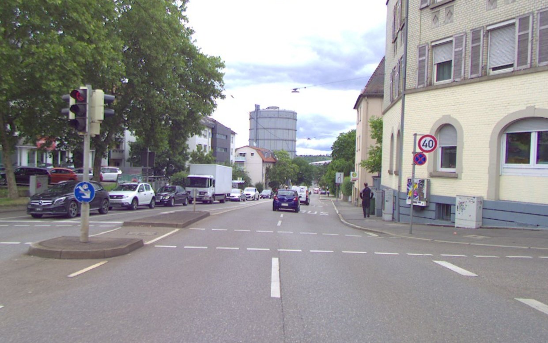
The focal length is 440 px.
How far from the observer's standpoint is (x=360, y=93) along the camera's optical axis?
42.9m

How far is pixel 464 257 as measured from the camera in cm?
951

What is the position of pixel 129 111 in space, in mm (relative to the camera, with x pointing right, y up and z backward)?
(-9663, 3878, -28283)

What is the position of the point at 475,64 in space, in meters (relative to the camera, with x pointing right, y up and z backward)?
(6.95, 3.60, -16.29)

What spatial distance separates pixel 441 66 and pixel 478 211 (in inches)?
226

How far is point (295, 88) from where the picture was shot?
27521 millimetres

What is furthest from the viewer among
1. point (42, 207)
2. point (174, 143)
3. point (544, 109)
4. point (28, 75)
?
point (174, 143)

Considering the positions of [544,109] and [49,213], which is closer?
[544,109]

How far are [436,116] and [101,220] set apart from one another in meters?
13.3

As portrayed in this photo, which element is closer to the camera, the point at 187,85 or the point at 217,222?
the point at 217,222

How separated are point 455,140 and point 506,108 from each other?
2.25 m

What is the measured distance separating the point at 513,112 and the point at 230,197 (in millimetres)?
34746

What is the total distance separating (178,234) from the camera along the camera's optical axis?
11763 mm

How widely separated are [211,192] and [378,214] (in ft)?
53.6

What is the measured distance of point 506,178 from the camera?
1556cm

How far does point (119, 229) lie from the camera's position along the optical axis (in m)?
12.6

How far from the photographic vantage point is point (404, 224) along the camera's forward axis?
17990 millimetres

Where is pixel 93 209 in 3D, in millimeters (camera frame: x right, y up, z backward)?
(-7886, -1591, -18355)

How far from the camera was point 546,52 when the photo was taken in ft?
46.9

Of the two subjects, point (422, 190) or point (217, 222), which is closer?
point (217, 222)

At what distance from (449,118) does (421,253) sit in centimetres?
902

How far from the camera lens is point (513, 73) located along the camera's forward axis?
15.2 metres

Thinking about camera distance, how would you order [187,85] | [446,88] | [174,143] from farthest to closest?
1. [174,143]
2. [187,85]
3. [446,88]
